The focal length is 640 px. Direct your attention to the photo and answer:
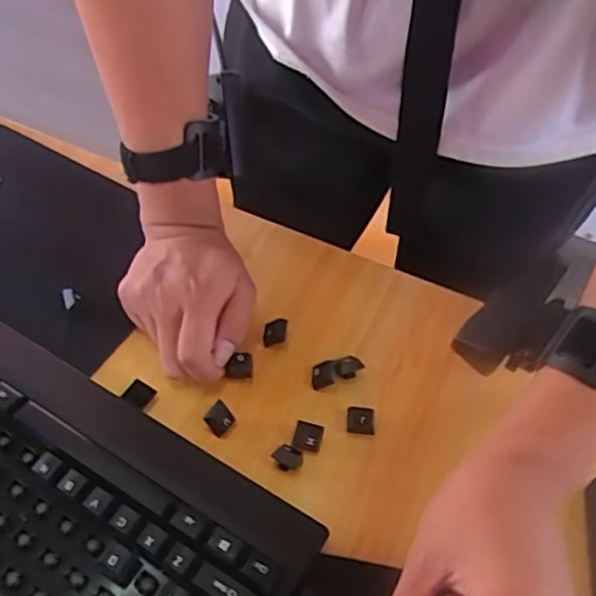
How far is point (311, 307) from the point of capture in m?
0.48

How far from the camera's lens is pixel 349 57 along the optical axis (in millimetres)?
477

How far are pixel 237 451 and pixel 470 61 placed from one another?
295 mm

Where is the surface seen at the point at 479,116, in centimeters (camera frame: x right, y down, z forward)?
(12.3, -12.2, 47.3)

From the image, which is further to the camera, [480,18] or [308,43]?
[308,43]

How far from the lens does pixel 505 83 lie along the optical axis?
1.497 feet

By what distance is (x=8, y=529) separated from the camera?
0.34m

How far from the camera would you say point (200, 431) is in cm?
40.4

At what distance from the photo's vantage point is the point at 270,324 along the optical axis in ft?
1.46

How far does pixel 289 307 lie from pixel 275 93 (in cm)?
17.7

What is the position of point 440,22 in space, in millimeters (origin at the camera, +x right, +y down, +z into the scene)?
(86, -167, 430)

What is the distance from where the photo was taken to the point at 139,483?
1.162 ft

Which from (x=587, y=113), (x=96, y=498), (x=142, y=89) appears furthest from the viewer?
(x=587, y=113)

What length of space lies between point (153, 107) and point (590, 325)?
27.1cm

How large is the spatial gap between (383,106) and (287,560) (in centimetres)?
31.9

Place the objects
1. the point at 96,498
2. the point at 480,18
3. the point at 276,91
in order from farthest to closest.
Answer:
the point at 276,91, the point at 480,18, the point at 96,498

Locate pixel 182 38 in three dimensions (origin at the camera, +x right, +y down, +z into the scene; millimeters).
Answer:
(-65, -142, 374)

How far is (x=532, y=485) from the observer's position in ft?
1.04

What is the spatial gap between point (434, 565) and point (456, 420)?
0.458 feet

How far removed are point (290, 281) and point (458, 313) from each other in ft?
0.41

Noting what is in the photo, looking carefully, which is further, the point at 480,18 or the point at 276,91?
the point at 276,91

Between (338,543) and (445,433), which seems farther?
(445,433)

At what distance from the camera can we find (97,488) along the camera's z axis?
34.6 cm
